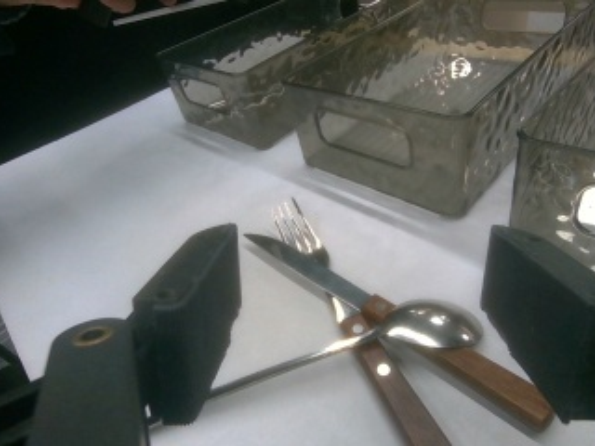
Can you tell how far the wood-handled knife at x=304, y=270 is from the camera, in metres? Around 0.249 m.
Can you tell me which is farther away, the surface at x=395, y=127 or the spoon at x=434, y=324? The surface at x=395, y=127 is more distant.
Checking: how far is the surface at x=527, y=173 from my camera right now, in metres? That's 0.198 m.
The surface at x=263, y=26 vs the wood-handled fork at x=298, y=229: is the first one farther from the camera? Yes
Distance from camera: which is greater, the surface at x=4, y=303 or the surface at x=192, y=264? The surface at x=4, y=303.
